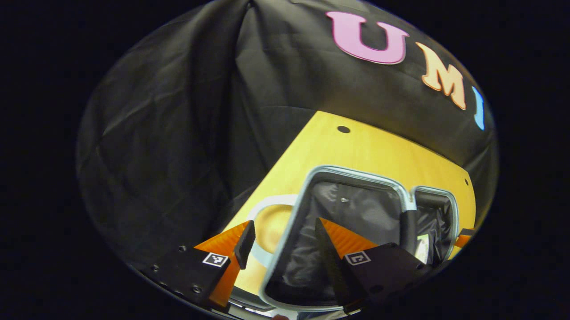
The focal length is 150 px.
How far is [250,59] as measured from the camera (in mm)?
457

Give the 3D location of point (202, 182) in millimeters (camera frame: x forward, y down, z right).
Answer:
(523, 96, -347)

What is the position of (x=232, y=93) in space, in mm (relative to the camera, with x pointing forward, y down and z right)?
(536, -355, -235)

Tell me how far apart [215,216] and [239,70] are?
0.815m

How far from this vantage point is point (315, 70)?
45.6cm

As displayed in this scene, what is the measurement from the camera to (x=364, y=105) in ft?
1.600

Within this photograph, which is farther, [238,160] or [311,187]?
[238,160]

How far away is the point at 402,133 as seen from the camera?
48.0cm

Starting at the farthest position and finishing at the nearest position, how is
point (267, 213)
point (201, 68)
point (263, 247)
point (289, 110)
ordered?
point (289, 110)
point (201, 68)
point (267, 213)
point (263, 247)

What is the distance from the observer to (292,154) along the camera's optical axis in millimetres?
392

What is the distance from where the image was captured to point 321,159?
379 millimetres

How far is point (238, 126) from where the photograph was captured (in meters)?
0.651

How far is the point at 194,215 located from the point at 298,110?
72.7cm

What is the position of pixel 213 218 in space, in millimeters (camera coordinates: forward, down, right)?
(615, 321, -363)

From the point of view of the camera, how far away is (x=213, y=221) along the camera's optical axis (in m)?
0.613

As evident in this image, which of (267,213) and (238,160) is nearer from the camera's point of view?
(267,213)

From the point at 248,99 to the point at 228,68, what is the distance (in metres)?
0.214

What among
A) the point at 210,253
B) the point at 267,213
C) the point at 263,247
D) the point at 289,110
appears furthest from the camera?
the point at 289,110

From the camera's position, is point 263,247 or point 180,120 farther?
point 180,120

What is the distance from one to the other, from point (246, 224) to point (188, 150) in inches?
17.56

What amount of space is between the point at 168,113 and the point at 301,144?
443 millimetres

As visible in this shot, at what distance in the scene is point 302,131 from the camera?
48.4 cm

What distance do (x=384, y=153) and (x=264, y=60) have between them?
65.3cm
